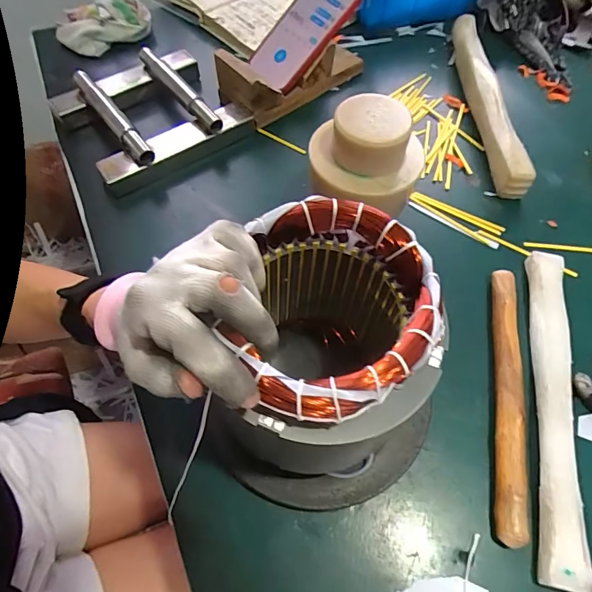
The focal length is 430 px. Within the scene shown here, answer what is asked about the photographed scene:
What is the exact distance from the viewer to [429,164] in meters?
0.530

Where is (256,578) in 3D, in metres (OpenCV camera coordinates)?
(-0.029, 0.209, 0.315)

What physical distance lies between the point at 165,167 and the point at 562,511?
1.648 ft

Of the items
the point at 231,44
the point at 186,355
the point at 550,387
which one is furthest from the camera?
the point at 231,44

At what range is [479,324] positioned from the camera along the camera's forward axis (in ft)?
1.393

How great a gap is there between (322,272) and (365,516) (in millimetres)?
199

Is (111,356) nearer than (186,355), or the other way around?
(186,355)

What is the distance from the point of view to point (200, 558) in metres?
0.320

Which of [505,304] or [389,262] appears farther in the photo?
[505,304]

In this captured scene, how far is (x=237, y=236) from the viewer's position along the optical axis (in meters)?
0.238

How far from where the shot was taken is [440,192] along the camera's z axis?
0.512 meters

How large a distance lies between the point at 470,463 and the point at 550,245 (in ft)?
0.884

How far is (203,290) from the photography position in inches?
8.29

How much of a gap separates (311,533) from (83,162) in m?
0.483

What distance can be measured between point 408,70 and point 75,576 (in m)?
0.784

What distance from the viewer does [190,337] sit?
0.675 ft

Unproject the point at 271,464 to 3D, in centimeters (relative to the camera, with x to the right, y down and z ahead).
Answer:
(-1.9, 13.4, 33.9)

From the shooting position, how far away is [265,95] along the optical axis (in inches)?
20.35

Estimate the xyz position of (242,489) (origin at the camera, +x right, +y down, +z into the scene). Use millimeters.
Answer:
(-43, 154, 339)

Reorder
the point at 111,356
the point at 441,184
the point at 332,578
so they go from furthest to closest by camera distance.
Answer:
the point at 111,356 > the point at 441,184 > the point at 332,578

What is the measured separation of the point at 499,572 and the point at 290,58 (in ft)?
1.893

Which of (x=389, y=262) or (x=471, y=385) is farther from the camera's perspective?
(x=471, y=385)
